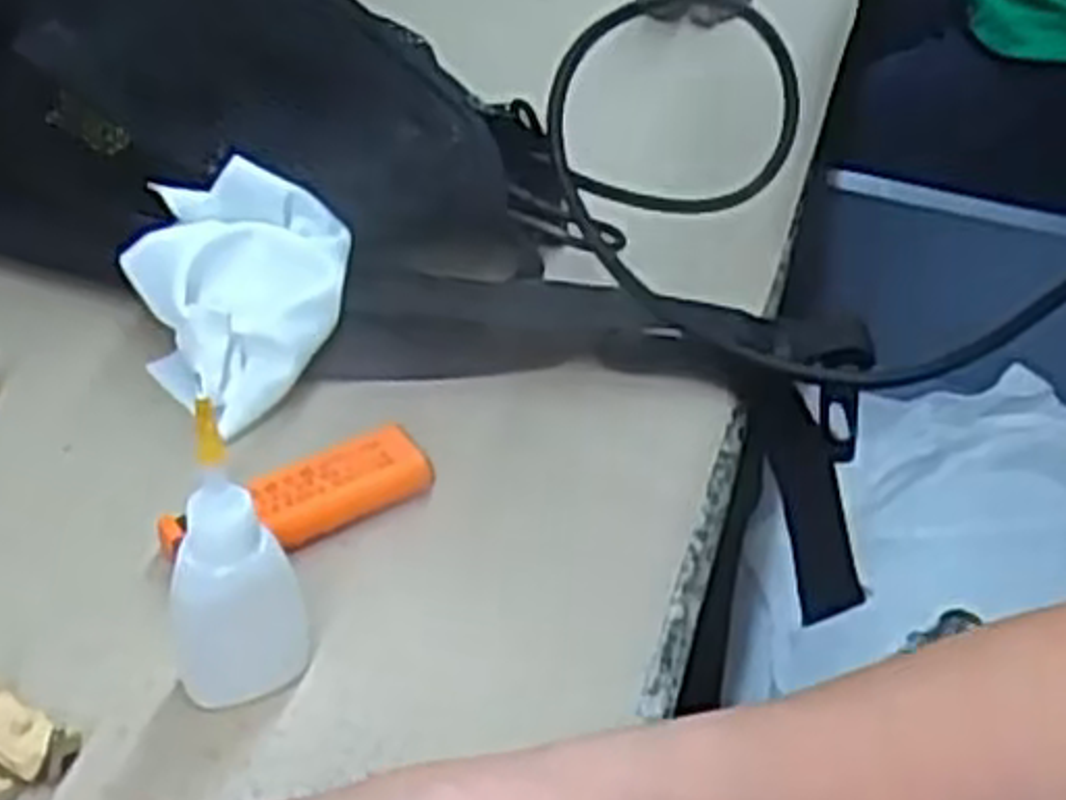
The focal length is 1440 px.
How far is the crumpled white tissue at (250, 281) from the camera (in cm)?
47.0
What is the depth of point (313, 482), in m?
0.418
